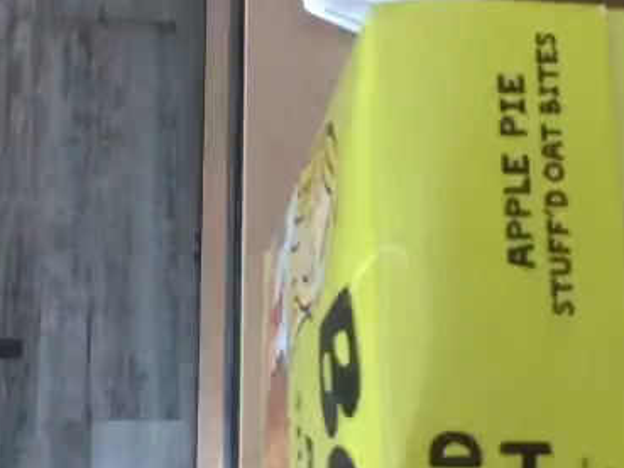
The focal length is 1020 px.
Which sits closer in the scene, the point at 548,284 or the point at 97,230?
the point at 548,284

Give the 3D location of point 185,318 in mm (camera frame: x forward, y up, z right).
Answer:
(1013, -85, -127)

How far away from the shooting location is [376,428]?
0.133m

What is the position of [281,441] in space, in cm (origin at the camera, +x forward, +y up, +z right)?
(22.1, -4.5, -0.7)

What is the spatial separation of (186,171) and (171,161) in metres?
0.019

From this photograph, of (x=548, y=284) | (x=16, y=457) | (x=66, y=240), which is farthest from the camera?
(x=66, y=240)

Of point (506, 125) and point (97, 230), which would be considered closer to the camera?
point (506, 125)

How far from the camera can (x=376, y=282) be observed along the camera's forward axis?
13.7 centimetres

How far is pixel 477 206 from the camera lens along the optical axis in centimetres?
14.0

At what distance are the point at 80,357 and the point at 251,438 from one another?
743 millimetres

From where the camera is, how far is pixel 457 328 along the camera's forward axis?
13.6 cm

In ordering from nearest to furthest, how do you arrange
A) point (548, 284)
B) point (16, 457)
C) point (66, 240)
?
point (548, 284), point (16, 457), point (66, 240)

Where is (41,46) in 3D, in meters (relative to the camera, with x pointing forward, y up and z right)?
(1.072, 0.196, -0.284)

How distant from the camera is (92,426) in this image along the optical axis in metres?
0.971

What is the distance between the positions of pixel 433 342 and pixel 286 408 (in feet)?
0.287

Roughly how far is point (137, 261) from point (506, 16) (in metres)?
0.900

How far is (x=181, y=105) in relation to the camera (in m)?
1.074

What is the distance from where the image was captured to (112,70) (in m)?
1.075

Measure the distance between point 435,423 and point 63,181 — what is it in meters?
0.945

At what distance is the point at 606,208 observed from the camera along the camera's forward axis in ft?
0.465

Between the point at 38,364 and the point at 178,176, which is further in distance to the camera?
the point at 178,176

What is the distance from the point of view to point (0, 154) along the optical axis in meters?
1.034

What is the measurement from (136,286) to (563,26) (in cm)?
89.6
